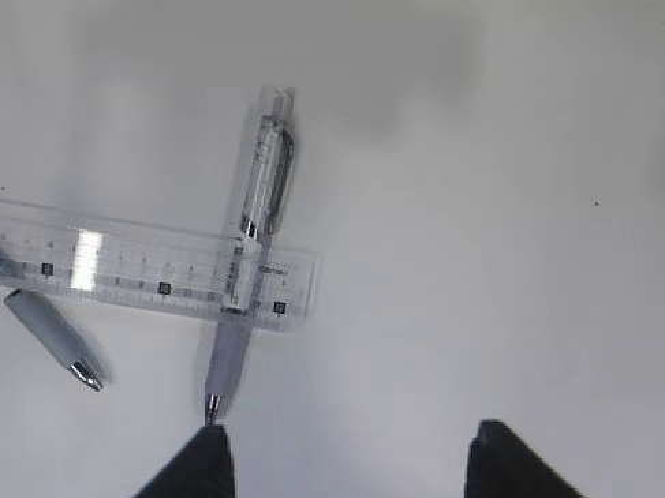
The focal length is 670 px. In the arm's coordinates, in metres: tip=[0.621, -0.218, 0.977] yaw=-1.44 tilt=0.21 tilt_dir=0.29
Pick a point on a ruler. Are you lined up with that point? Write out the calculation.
Ruler: pixel (71, 255)
Going straight down, the gripper lands at: (352, 270)
Error right in the image ≈ -0.121 m
Error up in the image ≈ 0.008 m
Image right, in the arm's axes = (cos(yaw), sin(yaw)) = (cos(-1.44), sin(-1.44)) = (0.130, -0.991)
Image up, in the arm's axes = (-sin(yaw), cos(yaw)) = (0.991, 0.130)
Move = error right · image right + error up · image up = -0.121 · (0.130, -0.991) + 0.008 · (0.991, 0.130) = (-0.008, 0.121) m
New position = tip + move = (0.621, -0.218) + (-0.008, 0.121) = (0.613, -0.097) m
Distance to move = √((-0.008)² + 0.121²) = 0.121 m
Lined up (within 0.02 m)? 0.121 ≥ 0.02, so no
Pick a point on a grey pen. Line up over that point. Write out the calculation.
Grey pen: pixel (275, 143)
Going straight down, the gripper lands at: (352, 270)
Error right in the image ≈ -0.032 m
Error up in the image ≈ 0.056 m
Image right, in the arm's axes = (cos(yaw), sin(yaw)) = (cos(-1.44), sin(-1.44)) = (0.130, -0.991)
Image up, in the arm's axes = (-sin(yaw), cos(yaw)) = (0.991, 0.130)
Move = error right · image right + error up · image up = -0.032 · (0.130, -0.991) + 0.056 · (0.991, 0.130) = (0.051, 0.039) m
New position = tip + move = (0.621, -0.218) + (0.051, 0.039) = (0.672, -0.179) m
Distance to move = √(0.051² + 0.039²) = 0.064 m
Lined up to begin with (within 0.02 m)? 0.064 ≥ 0.02, so no
